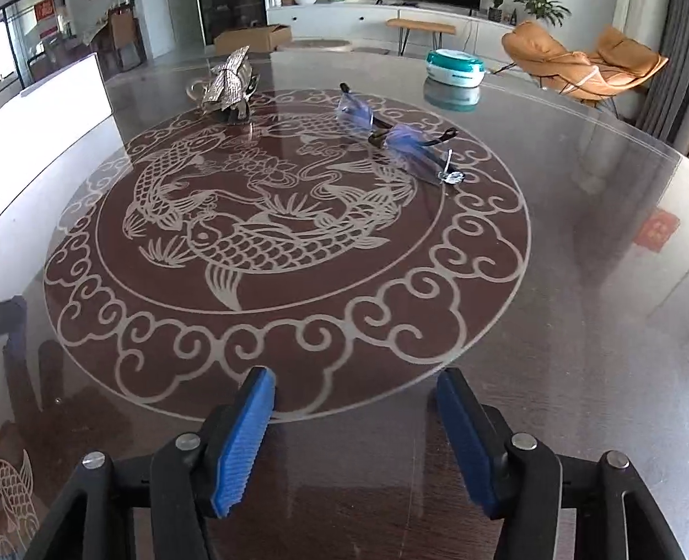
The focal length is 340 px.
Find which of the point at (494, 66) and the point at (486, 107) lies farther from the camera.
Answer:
point at (494, 66)
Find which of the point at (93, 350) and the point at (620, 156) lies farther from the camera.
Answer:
point at (620, 156)
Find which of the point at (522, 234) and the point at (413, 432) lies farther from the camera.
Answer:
point at (522, 234)
